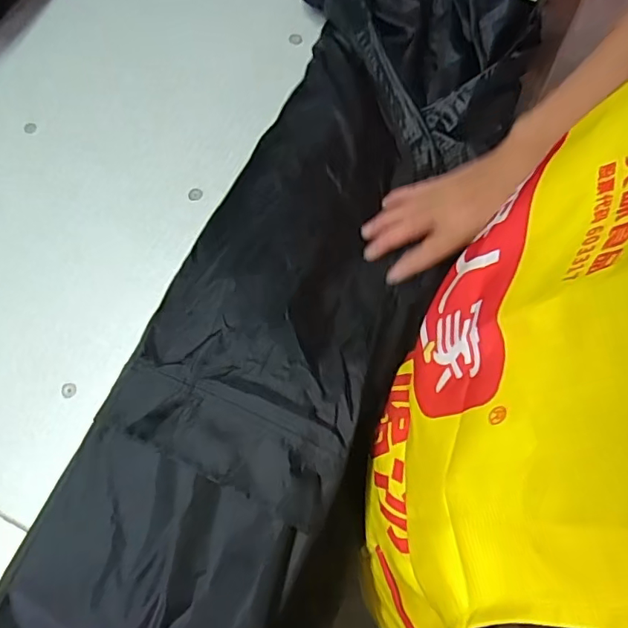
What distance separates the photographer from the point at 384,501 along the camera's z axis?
37.5cm

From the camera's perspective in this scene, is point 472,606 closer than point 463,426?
Yes

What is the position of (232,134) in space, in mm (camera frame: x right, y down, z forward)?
(-94, -199, 600)

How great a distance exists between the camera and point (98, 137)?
59.7 centimetres

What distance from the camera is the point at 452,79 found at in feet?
2.031

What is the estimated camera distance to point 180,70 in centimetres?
66.3

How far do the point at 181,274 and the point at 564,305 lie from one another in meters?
0.327

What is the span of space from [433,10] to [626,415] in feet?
1.924

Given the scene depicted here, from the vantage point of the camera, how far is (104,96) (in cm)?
62.7

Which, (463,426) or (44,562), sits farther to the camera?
(44,562)

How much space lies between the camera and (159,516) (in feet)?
1.145

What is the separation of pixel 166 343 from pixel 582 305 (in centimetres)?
30.4

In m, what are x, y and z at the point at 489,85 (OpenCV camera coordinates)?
(0.176, -0.230, 0.569)

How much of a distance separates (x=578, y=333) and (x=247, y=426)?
0.234 meters

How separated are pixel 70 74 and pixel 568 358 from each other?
0.650m

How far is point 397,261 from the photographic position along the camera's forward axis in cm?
47.1

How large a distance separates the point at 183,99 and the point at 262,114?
10.1 cm

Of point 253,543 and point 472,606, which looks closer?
point 472,606

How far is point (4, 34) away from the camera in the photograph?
668mm

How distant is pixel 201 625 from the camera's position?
1.055 ft

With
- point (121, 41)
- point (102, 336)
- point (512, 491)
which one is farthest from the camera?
point (121, 41)

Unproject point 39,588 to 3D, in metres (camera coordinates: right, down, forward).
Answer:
(-0.201, 0.200, 0.350)

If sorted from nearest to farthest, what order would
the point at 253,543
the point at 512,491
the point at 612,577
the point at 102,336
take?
the point at 612,577, the point at 512,491, the point at 253,543, the point at 102,336
